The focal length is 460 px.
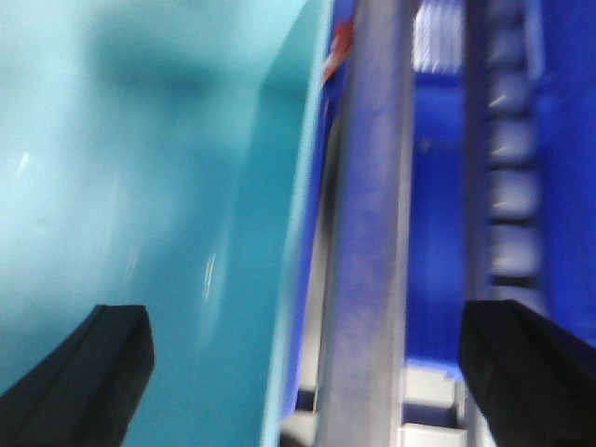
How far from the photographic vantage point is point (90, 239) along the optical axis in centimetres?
25.8

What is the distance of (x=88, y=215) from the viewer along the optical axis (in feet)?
0.858

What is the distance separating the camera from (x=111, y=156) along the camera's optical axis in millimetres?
273

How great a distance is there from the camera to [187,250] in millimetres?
257

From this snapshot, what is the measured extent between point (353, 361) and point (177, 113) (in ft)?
0.580

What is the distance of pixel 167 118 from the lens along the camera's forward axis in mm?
281

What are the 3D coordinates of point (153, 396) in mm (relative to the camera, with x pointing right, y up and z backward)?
(-74, -97, -239)

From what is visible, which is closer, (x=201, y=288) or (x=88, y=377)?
(x=88, y=377)

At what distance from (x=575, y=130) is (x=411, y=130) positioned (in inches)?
4.14

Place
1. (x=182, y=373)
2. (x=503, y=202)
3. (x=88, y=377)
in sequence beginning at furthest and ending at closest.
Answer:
(x=503, y=202)
(x=182, y=373)
(x=88, y=377)

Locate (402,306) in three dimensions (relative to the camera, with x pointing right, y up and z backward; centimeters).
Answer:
(5.2, -4.9, -22.9)

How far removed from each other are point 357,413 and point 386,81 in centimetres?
18.3

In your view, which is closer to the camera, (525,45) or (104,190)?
(104,190)

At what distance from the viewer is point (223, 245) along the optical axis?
0.852 ft

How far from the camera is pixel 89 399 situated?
8.3 cm

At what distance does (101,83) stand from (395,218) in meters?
0.195

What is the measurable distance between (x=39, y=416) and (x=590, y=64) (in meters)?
0.319

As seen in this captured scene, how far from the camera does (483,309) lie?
10.9 cm

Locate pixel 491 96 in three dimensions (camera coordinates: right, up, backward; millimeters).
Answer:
(133, 77, -319)

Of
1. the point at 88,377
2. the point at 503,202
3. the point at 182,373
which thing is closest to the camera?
the point at 88,377

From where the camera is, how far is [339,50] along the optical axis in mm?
281

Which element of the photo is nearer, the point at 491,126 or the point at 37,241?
the point at 37,241

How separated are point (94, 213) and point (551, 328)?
236 mm
